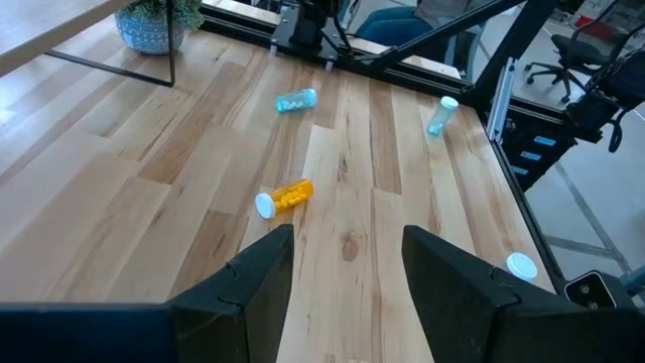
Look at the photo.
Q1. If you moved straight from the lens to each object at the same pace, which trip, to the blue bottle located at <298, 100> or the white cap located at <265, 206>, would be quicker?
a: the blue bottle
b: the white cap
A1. b

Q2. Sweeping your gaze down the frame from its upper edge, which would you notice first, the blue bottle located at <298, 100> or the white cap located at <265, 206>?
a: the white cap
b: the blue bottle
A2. b

